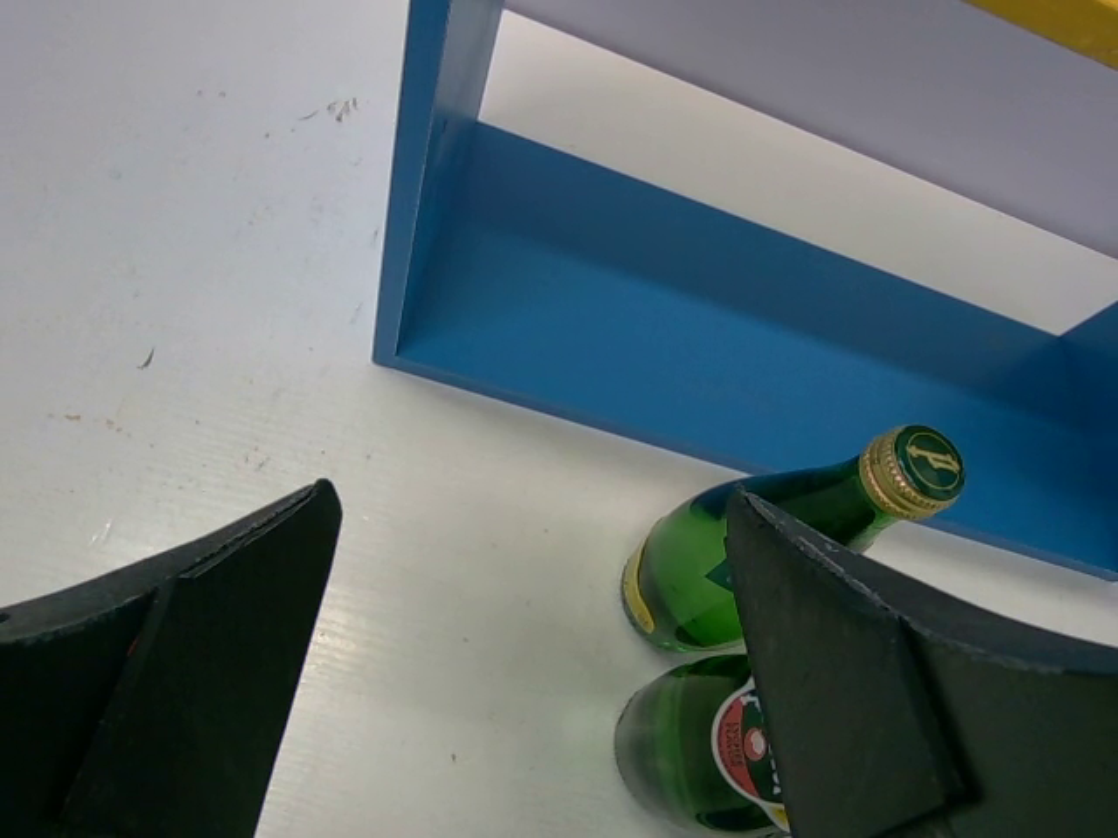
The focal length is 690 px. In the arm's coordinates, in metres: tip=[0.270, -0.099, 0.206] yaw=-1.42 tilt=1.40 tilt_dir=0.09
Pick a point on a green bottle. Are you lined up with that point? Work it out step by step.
Green bottle: pixel (676, 594)
Spot straight below the gripper: (407, 656)
Error right in the picture ≈ 0.101 m
Error up in the picture ≈ 0.022 m
Picture right, in the arm's axes = (cos(yaw), sin(yaw)) = (cos(-1.42), sin(-1.42)) = (0.150, -0.989)
Picture up, in the arm's axes = (-sin(yaw), cos(yaw)) = (0.989, 0.150)
Move = error right × picture right + error up × picture up = 0.101 × (0.150, -0.989) + 0.022 × (0.989, 0.150) = (0.037, -0.097) m
Target = tip + move = (0.270, -0.099) + (0.037, -0.097) = (0.307, -0.196) m
Distance to move = √(0.037² + (-0.097)²) = 0.104 m
Lined up (within 0.02 m)? 0.104 ≥ 0.02, so no
